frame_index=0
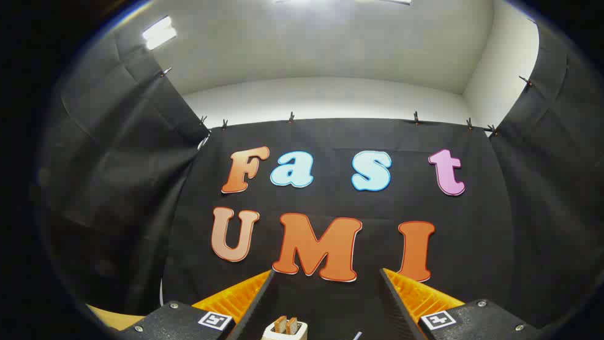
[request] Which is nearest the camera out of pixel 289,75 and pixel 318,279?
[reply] pixel 318,279
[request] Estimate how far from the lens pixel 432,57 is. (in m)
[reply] 1.54m
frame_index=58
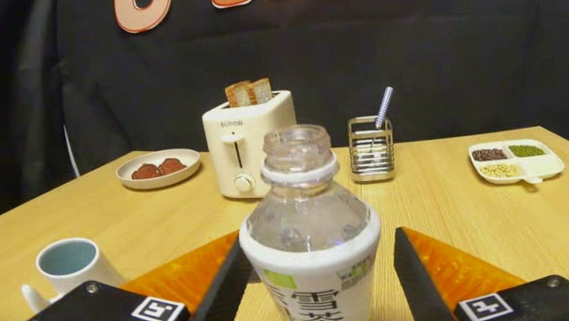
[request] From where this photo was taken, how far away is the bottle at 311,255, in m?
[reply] 0.12m
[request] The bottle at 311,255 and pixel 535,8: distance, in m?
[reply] 0.73m
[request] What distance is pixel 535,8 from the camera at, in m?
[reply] 0.42m
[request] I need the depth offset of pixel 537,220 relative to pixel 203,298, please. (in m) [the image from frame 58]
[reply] 0.16m
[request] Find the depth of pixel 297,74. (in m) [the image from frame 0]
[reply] 2.34m
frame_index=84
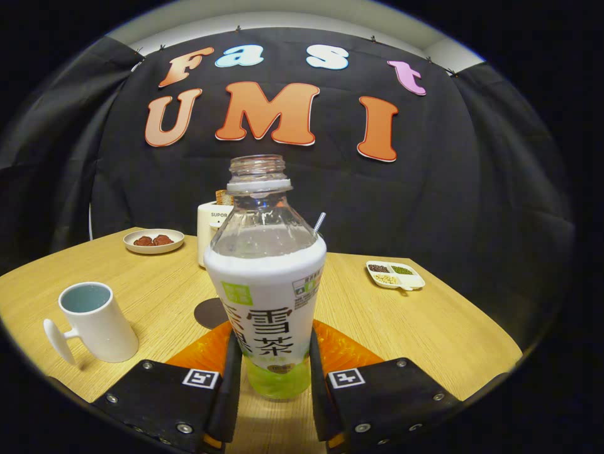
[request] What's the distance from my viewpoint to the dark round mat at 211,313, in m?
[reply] 0.25m
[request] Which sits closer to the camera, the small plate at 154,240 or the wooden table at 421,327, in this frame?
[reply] the wooden table
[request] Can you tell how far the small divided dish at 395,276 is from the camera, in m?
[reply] 0.46m
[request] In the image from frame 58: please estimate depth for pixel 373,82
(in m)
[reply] 0.60m
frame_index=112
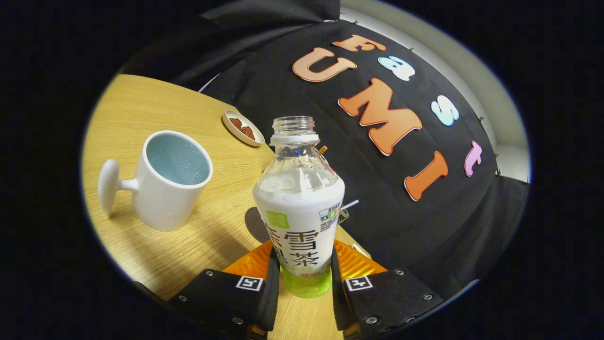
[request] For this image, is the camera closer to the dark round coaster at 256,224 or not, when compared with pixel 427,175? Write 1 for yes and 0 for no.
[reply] 1
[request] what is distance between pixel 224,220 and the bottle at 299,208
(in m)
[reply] 0.18m
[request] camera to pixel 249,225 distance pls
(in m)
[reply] 0.23m
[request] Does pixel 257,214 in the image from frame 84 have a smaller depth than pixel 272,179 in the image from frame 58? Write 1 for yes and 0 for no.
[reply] 1
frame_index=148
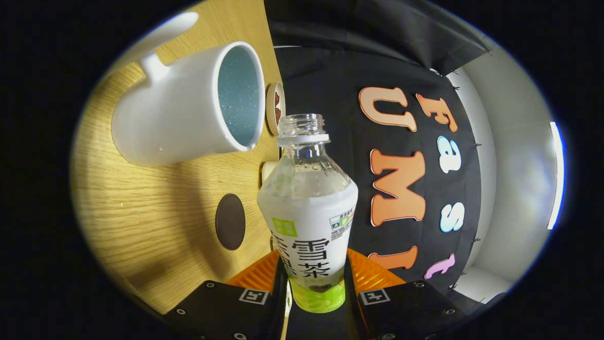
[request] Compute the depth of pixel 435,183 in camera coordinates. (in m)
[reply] 0.64m
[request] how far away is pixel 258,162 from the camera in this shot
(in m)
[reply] 0.36m
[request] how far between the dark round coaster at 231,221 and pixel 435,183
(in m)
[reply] 0.87m
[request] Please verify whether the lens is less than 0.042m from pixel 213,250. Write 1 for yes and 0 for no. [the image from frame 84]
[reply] 0
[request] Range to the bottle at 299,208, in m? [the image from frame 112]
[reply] 0.07m
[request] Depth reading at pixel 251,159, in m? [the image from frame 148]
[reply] 0.32m
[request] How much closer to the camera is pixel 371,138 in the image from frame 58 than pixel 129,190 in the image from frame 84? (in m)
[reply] 0.18m
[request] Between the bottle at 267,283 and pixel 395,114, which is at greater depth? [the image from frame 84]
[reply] pixel 395,114
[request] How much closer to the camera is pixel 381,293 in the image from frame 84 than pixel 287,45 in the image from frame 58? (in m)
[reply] 0.23m
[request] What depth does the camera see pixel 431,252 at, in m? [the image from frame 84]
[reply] 0.69m
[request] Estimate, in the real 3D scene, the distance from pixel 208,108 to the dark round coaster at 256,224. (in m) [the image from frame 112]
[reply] 0.45m
